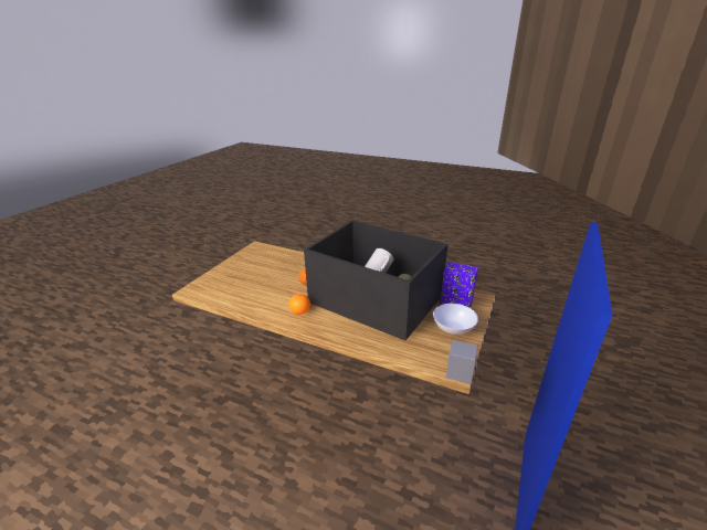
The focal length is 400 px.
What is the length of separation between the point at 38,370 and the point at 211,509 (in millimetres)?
1386

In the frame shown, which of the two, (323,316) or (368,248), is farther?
(368,248)

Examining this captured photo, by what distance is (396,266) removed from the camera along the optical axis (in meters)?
1.533

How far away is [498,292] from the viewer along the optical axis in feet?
9.034

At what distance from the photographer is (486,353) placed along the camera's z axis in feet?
7.270

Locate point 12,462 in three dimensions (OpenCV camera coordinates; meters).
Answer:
(-1.442, 0.834, 1.676)

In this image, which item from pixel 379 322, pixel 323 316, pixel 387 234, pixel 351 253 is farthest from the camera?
pixel 351 253

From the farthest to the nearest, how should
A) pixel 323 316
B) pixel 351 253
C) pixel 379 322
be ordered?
pixel 351 253, pixel 323 316, pixel 379 322

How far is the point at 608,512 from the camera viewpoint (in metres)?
1.468

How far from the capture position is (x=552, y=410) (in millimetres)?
1177

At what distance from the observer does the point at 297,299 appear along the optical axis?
1363 mm

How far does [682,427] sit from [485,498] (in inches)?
40.18

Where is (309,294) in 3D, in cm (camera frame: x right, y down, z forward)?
(-15.8, 10.6, 143.6)

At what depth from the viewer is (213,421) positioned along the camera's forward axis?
1.845m

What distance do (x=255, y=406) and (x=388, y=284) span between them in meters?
1.107

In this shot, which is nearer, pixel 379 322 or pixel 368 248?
pixel 379 322

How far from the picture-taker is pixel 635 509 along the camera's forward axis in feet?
4.847

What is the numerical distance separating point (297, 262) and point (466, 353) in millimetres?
888

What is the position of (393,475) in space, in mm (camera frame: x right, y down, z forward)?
(163, 853, 1605)

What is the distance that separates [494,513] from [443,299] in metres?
0.826

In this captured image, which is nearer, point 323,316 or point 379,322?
point 379,322

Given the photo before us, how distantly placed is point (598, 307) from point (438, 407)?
1180mm

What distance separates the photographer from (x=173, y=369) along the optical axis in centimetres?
214.1
